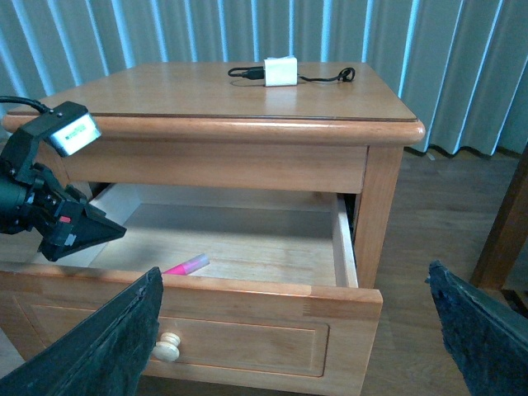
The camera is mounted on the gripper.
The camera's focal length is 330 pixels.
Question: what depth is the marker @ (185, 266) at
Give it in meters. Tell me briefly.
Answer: 0.425 m from the camera.

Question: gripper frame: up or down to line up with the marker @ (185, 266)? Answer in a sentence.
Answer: Move the gripper down.

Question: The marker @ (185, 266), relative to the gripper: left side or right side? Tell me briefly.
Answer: Left, no doubt.

